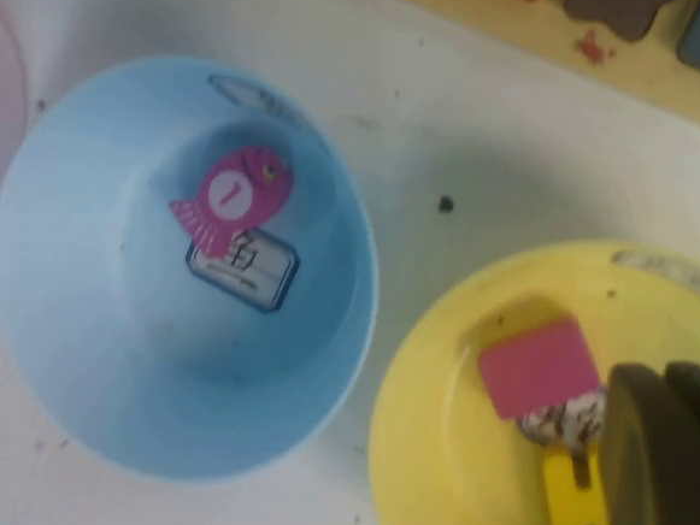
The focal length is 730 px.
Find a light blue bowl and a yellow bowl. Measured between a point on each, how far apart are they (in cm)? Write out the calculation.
Light blue bowl: at (182, 271), depth ≈ 25.9 cm
Yellow bowl: at (435, 464), depth ≈ 24.0 cm
Gap in the image plane ≈ 10.9 cm
Depth gap = 25.9 − 24.0 = 1.9 cm
Straight-line distance = √(gap in the image plane² + depth gap²) = √(10.9² + 1.9²) = 11.1 cm
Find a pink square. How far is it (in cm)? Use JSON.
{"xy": [539, 365], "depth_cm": 22.9}
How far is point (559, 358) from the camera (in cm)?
22.7
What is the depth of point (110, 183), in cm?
24.7
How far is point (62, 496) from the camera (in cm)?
29.0
